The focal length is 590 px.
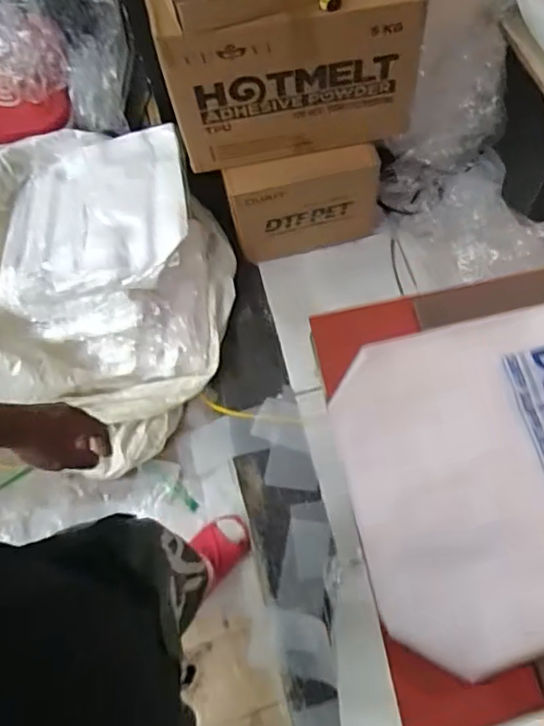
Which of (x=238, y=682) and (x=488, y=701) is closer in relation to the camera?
(x=488, y=701)

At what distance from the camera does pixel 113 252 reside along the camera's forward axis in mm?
1372

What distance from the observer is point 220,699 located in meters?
1.373

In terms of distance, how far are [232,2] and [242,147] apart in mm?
358

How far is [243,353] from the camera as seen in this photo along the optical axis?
1591 mm

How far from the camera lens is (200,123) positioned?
1.233 meters

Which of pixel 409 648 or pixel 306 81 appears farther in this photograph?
pixel 306 81

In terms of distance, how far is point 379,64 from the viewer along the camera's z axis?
1.161 metres

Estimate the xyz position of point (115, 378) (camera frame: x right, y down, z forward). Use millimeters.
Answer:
(-354, 25, 1458)

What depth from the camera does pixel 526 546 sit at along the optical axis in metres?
0.528

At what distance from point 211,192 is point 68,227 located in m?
0.339

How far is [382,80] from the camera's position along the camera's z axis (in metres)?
1.203

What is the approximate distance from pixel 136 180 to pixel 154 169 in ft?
0.169

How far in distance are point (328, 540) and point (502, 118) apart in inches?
44.66

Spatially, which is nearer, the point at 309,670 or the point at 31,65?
the point at 309,670

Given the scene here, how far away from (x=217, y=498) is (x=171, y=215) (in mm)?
690

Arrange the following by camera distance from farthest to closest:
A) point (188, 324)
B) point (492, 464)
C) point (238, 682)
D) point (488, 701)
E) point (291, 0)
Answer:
point (188, 324) > point (238, 682) > point (291, 0) > point (492, 464) > point (488, 701)

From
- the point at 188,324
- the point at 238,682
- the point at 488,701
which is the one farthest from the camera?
the point at 188,324

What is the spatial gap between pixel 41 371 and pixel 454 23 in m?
1.342

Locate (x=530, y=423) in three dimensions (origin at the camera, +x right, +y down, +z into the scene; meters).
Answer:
(0.261, 0.060, 0.574)

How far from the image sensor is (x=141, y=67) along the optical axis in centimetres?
146.7

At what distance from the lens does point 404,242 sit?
1625 millimetres

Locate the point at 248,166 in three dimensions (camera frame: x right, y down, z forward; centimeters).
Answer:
(-5.1, -47.0, 137.3)
